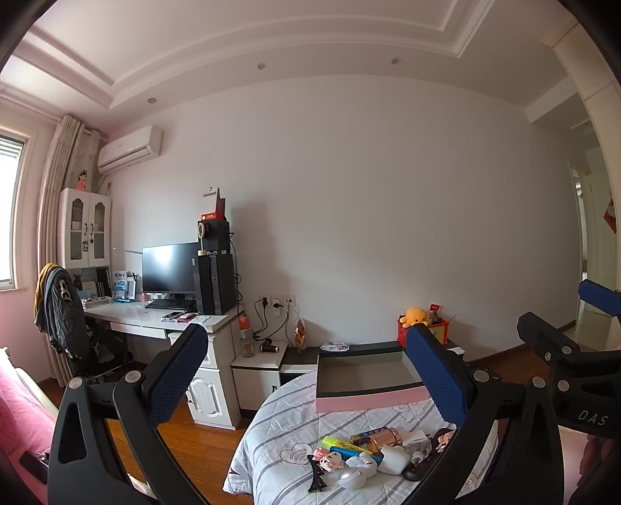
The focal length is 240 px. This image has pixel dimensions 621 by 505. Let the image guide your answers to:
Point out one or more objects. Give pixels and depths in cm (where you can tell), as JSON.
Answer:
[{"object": "small white dome", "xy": [351, 480]}, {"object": "yellow highlighter", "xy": [340, 443], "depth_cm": 34.5}, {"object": "rose-gold cylinder", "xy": [390, 437], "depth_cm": 31.7}, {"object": "black hair clip", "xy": [316, 476]}, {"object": "white bottle", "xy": [394, 460]}]

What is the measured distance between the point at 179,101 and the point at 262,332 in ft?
7.237

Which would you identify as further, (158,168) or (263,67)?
(158,168)

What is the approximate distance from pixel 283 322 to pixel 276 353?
249mm

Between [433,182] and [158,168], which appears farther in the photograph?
[158,168]

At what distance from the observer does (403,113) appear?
5.192ft

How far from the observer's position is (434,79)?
1490mm

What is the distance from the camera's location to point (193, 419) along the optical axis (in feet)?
3.787

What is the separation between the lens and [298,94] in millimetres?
1645

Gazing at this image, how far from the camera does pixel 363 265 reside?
1603 mm

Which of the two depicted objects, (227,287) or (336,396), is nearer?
(336,396)

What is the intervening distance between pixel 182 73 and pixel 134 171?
3.393 feet

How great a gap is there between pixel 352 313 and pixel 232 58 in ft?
6.907

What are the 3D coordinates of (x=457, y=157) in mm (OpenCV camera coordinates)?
(1249, -810, 1550)

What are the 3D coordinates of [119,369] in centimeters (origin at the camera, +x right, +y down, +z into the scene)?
(-143.0, 87.5, 126.7)

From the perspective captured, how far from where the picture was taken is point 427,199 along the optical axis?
61.88 inches

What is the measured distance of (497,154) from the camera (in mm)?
1511

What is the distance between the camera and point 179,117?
1.734m
